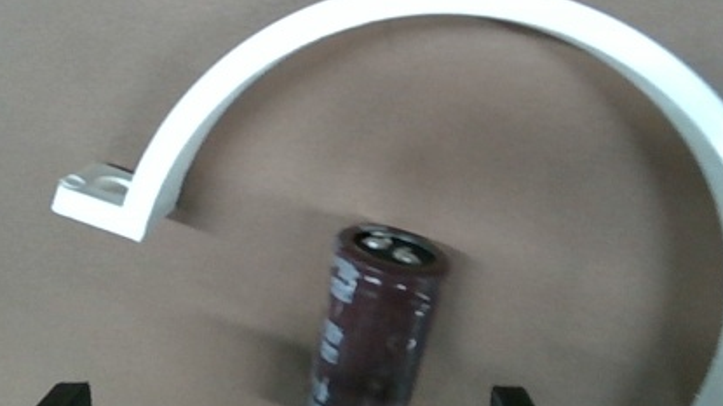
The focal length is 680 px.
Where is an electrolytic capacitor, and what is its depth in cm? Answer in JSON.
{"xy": [368, 352], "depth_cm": 16.6}
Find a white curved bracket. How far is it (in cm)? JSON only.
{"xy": [704, 128], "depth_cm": 14.1}
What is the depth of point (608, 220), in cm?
17.2
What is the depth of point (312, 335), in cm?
19.3
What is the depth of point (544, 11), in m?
0.14
